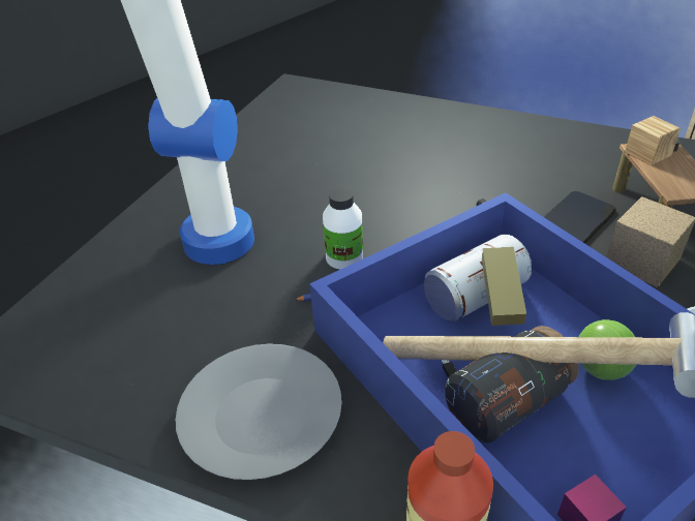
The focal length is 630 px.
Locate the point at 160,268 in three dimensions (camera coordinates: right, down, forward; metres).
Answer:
(-0.246, 0.010, 0.852)

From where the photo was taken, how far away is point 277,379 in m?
0.694

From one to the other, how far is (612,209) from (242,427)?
60.2 cm

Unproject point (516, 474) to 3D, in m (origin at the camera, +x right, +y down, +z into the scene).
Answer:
(0.160, 0.204, 0.594)

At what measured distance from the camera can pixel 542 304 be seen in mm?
766

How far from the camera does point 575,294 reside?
76.6 centimetres

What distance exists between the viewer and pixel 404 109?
1.175 meters

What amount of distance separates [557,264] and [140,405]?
0.510 m

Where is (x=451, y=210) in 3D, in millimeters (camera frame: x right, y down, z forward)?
(153, -74, 927)

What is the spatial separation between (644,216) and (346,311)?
0.407 meters

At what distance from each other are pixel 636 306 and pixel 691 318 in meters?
0.103

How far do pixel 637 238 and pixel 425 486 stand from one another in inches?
18.31

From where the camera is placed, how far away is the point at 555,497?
0.575 metres

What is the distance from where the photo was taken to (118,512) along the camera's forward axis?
59.99 inches

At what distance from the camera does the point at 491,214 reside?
80.9 centimetres

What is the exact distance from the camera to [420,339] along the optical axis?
2.170 feet

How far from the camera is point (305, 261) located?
85.2cm
